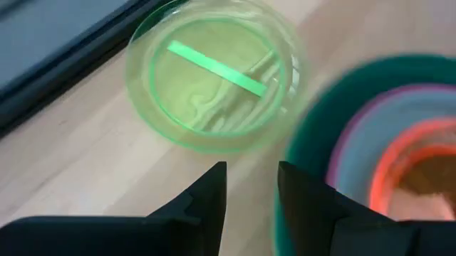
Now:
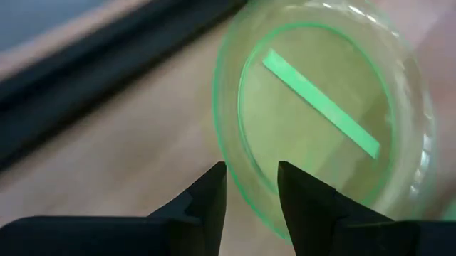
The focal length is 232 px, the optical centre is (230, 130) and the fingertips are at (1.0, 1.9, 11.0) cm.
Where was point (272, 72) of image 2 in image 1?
[175, 53]
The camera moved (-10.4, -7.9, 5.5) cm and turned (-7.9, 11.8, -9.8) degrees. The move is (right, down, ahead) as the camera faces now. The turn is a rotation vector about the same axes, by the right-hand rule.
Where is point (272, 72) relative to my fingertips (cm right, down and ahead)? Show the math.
In image 1: (175, 53)
Lens distortion: small
With the camera's turn undone = (175, 53) rotated by (7.9, -11.8, 9.8) degrees = (135, -6)
Parallax in x = 135 − 272 = -137 px
Pixels from centre = 135 − 230 = -95 px
Depth = (focal length × move right − pixels from centre × move ahead) / parallax = (232 × (-10.4) − (-95) × 5.5) / (-137) = (-2412.8 − (-522.5)) / (-137) = -1890.3 / (-137) = 13.8 cm
Right of the camera = (x − centre x) × depth / focal length = (272 − 230) × 13.8 / 232 = 2.5 cm
Down from the camera = (y − centre y) × depth / focal length = (72 − 130) × 13.8 / 232 = -3.5 cm
From the fingertips = (right, down, depth) − fingertips = (2.5, -3.5, 13.8) − (1.0, 1.9, 11.0) = (1.5, -5.4, 2.8) cm
Would closing now pinch that exact spot? no
